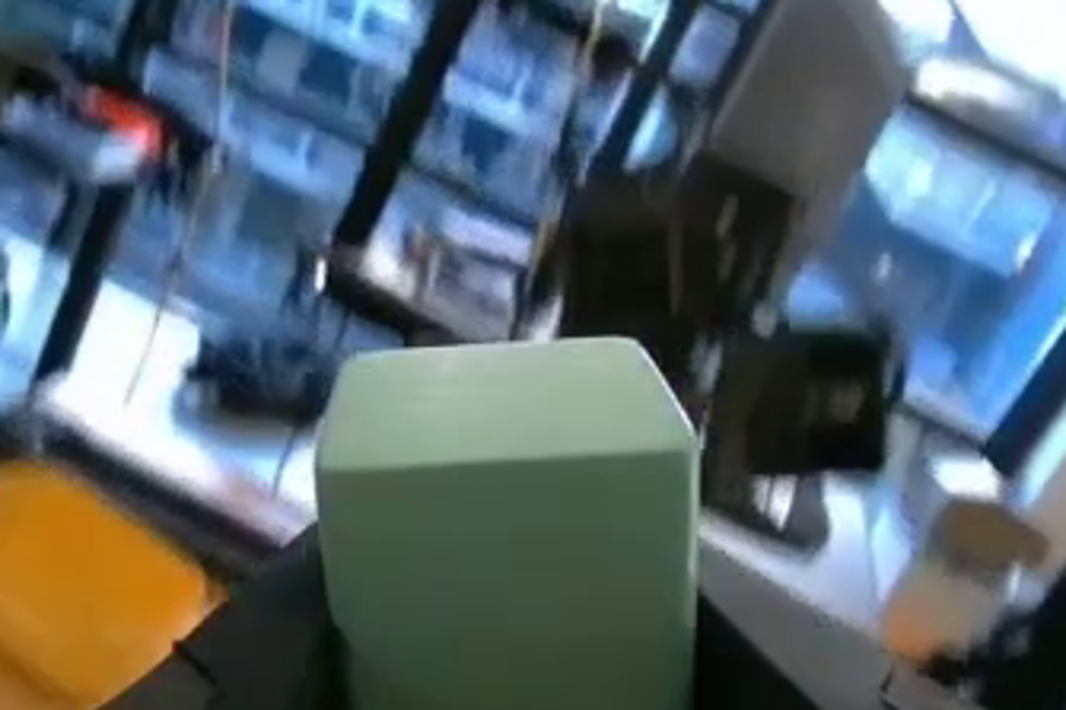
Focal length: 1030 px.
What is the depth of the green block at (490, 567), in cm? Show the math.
Real span ~ 2.8 cm
Opposite edges: (330, 576), (692, 556)
Span in pixels = sqrt((692 - 330)**2 + (576 - 556)**2) = 363 px
Depth = focal length * real span / span in pixels = 1030 * 2.8 / 363 = 7.9 cm
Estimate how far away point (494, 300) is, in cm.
129.5
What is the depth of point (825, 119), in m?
1.182
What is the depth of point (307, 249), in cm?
122.7
